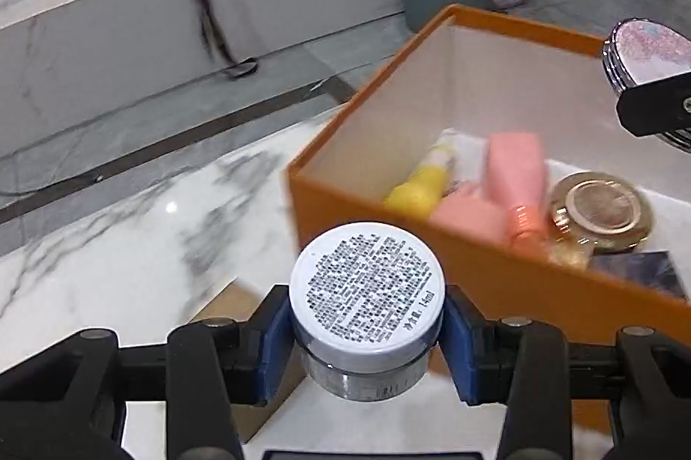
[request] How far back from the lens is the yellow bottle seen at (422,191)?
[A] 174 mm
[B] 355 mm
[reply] [B]
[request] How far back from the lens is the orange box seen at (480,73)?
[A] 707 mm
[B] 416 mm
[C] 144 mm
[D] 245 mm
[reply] [B]
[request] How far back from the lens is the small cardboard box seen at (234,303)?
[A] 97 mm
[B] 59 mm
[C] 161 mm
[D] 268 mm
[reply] [D]
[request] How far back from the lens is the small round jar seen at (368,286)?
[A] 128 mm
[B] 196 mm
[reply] [A]
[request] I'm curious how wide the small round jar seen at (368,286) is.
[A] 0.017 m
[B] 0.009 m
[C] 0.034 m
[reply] [C]
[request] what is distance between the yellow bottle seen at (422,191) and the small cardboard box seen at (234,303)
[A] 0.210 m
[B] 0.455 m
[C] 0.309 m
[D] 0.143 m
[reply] [D]
